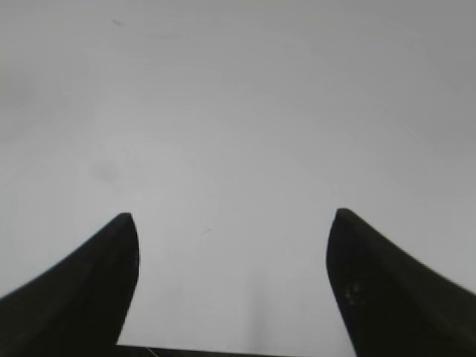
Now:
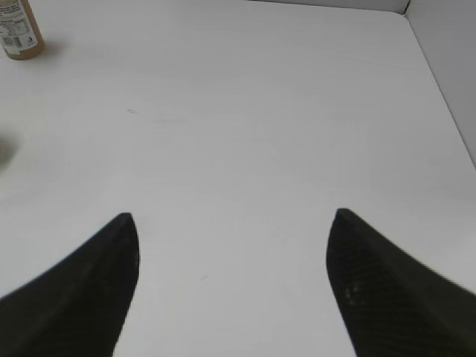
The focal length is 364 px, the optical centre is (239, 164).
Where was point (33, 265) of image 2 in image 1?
[22, 215]
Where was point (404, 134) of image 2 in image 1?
[448, 52]
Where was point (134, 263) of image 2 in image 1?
on the gripper
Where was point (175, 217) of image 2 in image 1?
[173, 160]
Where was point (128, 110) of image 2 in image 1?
[110, 17]
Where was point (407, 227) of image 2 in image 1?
[435, 172]
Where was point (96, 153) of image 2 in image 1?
[77, 77]
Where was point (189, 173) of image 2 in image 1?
[187, 105]
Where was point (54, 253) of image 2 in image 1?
[43, 201]
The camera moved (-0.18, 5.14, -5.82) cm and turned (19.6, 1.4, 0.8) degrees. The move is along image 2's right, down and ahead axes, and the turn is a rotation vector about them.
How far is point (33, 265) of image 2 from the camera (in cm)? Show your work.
Match in image 1: (22, 215)
Lens distortion: small
Without the rotation = (22, 215) rotated by (-19.6, -1.4, -0.8) degrees = (-16, 360)
Disparity in y = 360 - 265 = 95 px
Pixels from centre = 360 - 164 = 196 px
Depth = (focal length * move down - pixels from centre * move ahead) / disparity = (364 * 5.14 - 196 * (-5.82)) / 95 = (1870.96 - (-1140.72)) / 95 = 3011.68 / 95 = 31.7 cm
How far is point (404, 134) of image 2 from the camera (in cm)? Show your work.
Match in image 1: (448, 52)
Lens distortion: small
Without the rotation = (448, 52) rotated by (-19.6, -1.4, -0.8) degrees = (427, 178)
Disparity in y = 178 - 134 = 44 px
Pixels from centre = 178 - 164 = 14 px
Depth = (focal length * move down - pixels from centre * move ahead) / disparity = (364 * 5.14 - 14 * (-5.82)) / 44 = (1870.96 - (-81.48)) / 44 = 1952.44 / 44 = 44.4 cm
